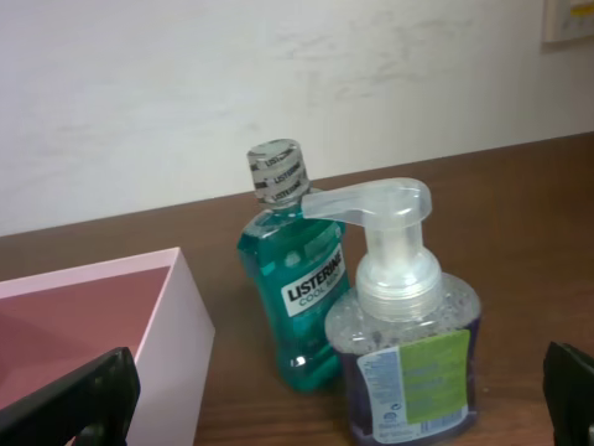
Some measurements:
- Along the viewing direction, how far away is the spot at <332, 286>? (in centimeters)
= 27.5
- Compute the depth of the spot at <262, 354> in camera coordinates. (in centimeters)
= 33.6
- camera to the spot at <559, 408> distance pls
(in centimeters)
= 7.8
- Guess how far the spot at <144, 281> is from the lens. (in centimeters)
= 33.9
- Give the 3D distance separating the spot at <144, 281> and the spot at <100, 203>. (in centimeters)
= 37.8
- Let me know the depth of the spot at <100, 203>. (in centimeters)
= 66.0
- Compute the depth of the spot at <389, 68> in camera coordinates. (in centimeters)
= 54.4
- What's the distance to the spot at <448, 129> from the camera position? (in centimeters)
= 58.3
